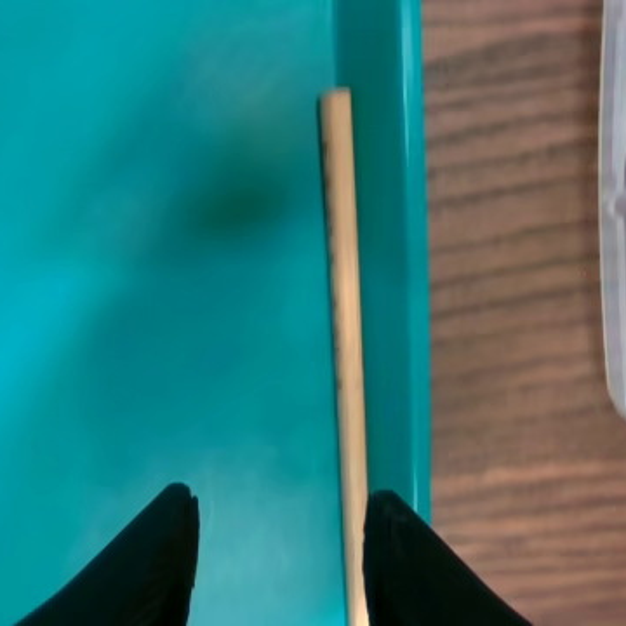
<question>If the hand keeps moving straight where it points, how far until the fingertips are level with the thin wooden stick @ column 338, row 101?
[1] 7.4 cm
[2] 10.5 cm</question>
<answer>[1] 7.4 cm</answer>
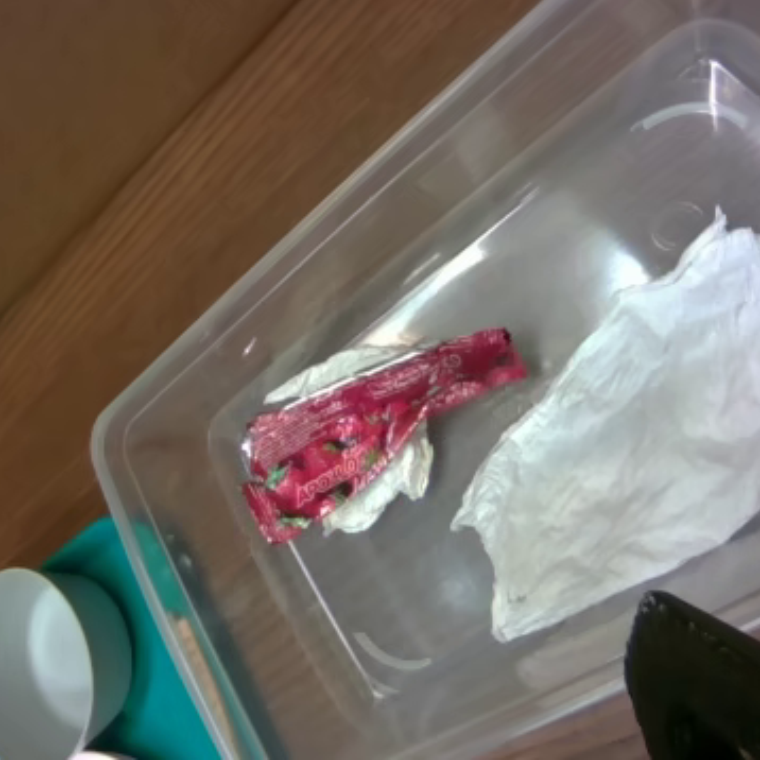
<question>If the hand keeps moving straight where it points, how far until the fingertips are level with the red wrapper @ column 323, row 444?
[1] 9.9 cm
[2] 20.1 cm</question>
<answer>[2] 20.1 cm</answer>
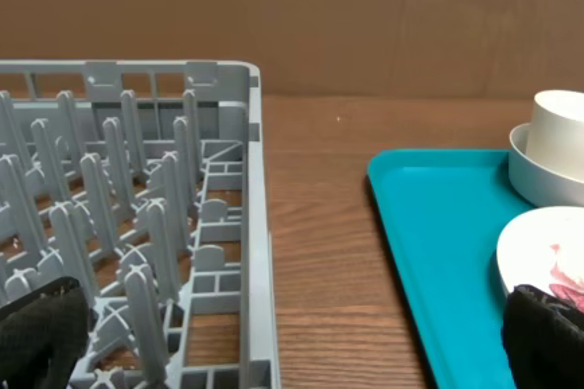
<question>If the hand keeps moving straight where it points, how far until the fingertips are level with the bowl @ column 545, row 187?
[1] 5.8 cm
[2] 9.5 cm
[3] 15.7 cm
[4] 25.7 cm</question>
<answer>[4] 25.7 cm</answer>
